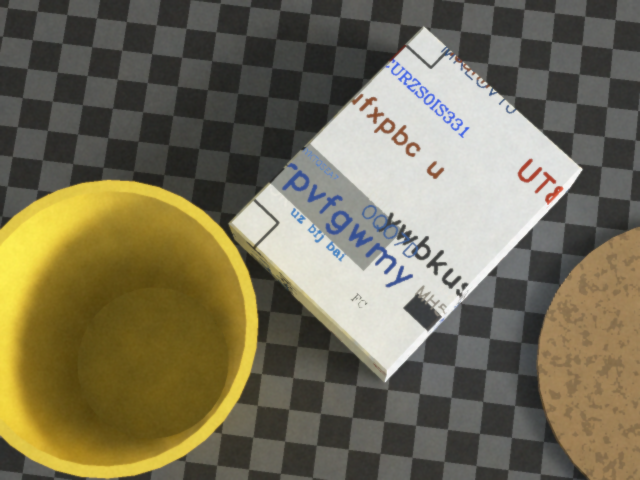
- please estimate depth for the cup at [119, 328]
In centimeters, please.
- roughly 46.2 cm
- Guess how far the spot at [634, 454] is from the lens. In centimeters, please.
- roughly 45.1 cm
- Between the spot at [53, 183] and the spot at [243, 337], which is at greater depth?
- the spot at [53, 183]
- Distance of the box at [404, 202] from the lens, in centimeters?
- roughly 44.3 cm
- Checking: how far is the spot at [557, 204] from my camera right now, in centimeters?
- roughly 47.1 cm
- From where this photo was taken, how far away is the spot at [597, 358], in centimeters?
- roughly 45.7 cm
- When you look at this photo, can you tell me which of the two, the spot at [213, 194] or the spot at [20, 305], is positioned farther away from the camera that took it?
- the spot at [213, 194]
